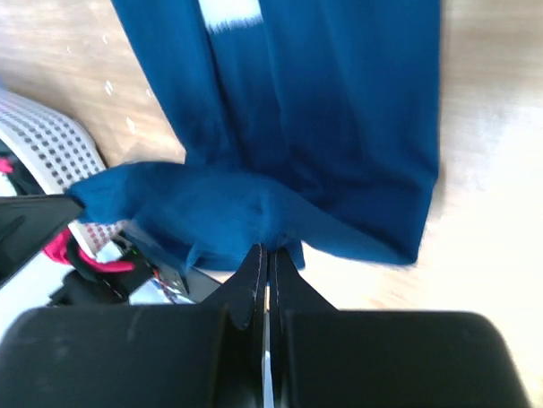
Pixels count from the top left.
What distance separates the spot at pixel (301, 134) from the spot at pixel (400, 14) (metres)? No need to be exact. about 0.09 metres
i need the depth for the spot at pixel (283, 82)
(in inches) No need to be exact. about 8 inches
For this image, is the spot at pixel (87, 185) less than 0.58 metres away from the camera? yes
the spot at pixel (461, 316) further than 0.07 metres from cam no
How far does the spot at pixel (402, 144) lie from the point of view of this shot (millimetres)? about 188 millimetres
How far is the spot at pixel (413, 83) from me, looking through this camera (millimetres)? about 168 millimetres
